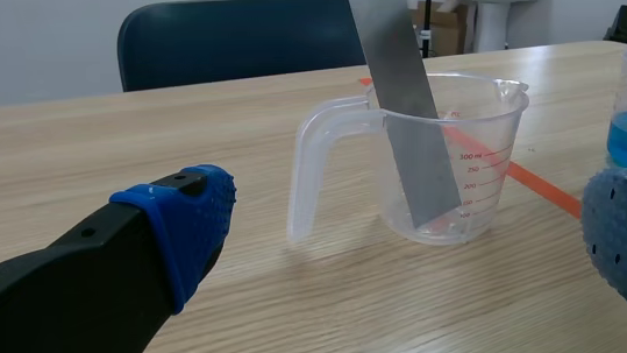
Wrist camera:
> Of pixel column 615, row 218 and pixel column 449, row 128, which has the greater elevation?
pixel column 615, row 218
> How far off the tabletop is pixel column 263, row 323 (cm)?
0.0 cm
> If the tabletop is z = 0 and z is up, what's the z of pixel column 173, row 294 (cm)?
10.5 cm
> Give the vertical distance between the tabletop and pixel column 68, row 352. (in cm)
11.6 cm
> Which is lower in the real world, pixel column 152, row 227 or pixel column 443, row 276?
pixel column 443, row 276
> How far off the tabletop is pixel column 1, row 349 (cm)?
12.5 cm
